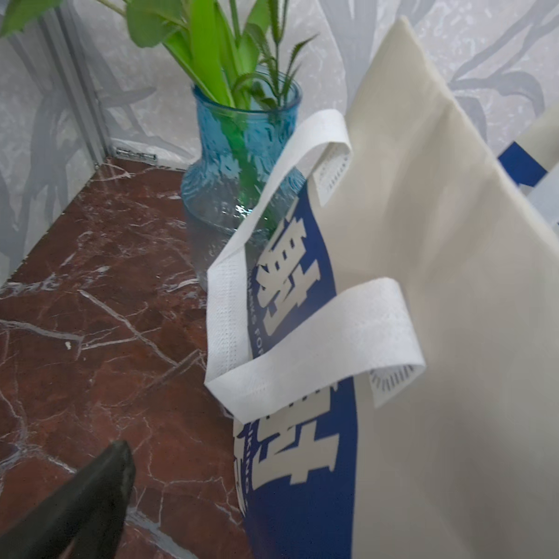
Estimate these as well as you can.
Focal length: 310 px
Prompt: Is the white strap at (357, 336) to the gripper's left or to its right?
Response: right

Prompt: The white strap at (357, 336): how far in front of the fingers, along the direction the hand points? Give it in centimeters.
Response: roughly 1.5 centimeters

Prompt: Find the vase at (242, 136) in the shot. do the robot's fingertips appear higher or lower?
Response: lower

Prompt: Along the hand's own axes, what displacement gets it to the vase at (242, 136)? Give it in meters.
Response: left: 0.035 meters, up: 0.070 meters, forward: 0.198 meters

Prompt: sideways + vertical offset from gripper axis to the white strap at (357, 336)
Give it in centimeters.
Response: right: 2.1 centimeters, up: 3.1 centimeters

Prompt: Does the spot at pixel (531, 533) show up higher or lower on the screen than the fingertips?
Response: lower

